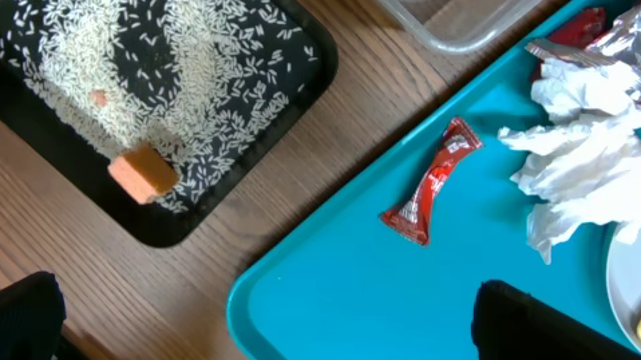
The sideways correction needed to align the end effector with the orange cube at (x=141, y=170) is 3.3 inches left.
The picture puts the small red packet at (x=408, y=217) at a depth of 11.3 inches.
Relative to the end effector, the small red packet at (x=408, y=217) falls on the right.
Counting only the direction the gripper points, the orange cube at (x=141, y=170) is ahead of the jaw tips by 7.1 inches.
